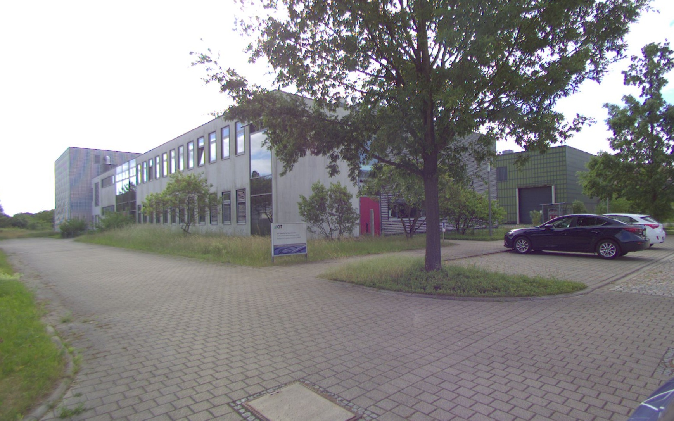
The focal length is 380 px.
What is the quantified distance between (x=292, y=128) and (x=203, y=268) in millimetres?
5147

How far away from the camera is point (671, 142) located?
1159 inches

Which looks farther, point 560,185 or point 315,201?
point 560,185

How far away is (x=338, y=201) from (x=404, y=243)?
3914 mm

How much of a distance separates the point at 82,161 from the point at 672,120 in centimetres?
6688

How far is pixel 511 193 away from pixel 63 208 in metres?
66.4

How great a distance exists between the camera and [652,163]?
26.6m

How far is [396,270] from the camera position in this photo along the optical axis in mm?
8449

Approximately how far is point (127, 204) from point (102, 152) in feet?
72.6

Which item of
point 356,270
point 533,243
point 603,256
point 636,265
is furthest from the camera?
point 533,243

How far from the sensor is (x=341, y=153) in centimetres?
848

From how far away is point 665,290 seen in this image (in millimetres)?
6906

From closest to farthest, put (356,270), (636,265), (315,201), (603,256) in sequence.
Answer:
(356,270), (636,265), (603,256), (315,201)

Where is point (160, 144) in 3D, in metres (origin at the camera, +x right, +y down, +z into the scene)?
(-15.21, -5.45, 33.49)

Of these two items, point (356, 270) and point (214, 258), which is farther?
point (214, 258)

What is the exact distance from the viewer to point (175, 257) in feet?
47.9

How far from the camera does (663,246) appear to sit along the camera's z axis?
1584 cm

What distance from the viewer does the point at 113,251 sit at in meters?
19.8

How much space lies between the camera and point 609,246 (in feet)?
40.3

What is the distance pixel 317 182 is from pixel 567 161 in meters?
44.6

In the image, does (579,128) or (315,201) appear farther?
(315,201)

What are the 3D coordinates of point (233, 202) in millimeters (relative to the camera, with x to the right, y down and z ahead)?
(-6338, -456, 23646)

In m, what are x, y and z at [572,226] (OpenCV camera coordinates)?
(8.06, 0.52, 13.06)
